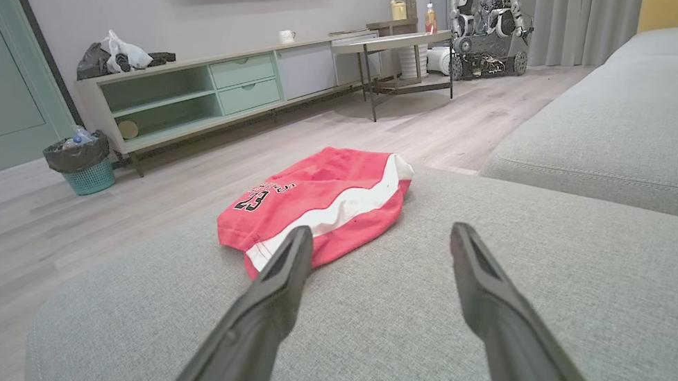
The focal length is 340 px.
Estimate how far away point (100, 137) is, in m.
1.573
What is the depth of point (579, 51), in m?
3.093
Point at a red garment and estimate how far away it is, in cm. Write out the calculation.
Pixel: (337, 193)
Edge pixels: (241, 251), (406, 163)
Apparent span = √((406 − 241)² + (251 − 163)²) = 187 px
Actual span ≈ 19.8 cm
Depth = focal length × actual span ÷ apparent span = 340 × 19.8 ÷ 187 = 36.0 cm
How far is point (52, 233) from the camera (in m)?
1.331
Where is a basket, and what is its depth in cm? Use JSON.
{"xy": [94, 179], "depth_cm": 162.1}
